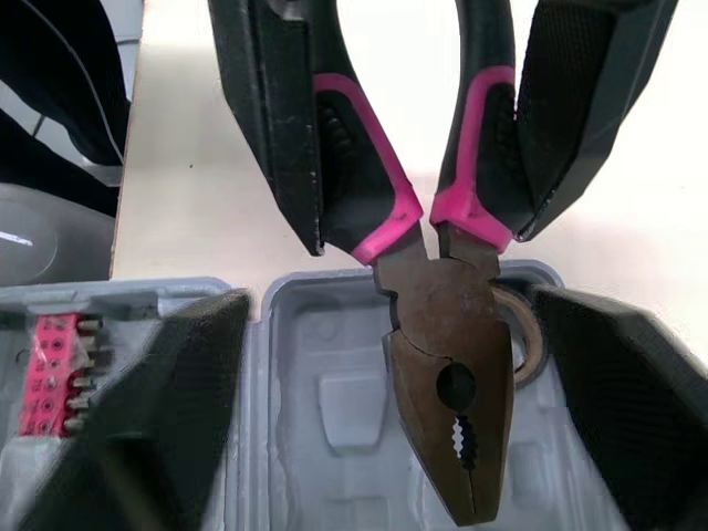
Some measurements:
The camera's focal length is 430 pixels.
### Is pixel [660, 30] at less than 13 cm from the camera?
Yep.

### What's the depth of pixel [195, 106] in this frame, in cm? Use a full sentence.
From the lens, pixel [195, 106] is about 22.4 cm away.

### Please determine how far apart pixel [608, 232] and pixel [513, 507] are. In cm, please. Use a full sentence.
The Euclidean distance from pixel [608, 232] to pixel [513, 507] measures 12.4 cm.

